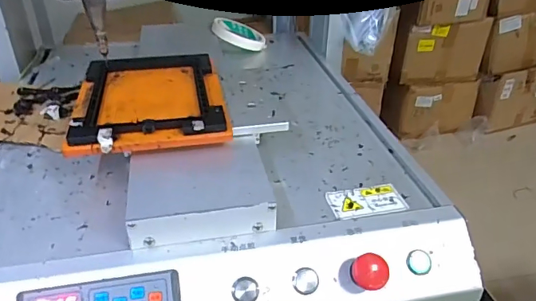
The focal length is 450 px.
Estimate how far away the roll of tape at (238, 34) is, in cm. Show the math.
Opposite edges: (211, 24), (266, 45)
Actual span ≈ 9.7 cm
Span in the image = sqrt((266 - 211)^2 + (45 - 24)^2) = 59 px
Depth = focal length * actual span / span in the image = 450 * 9.7 / 59 = 74.0 cm
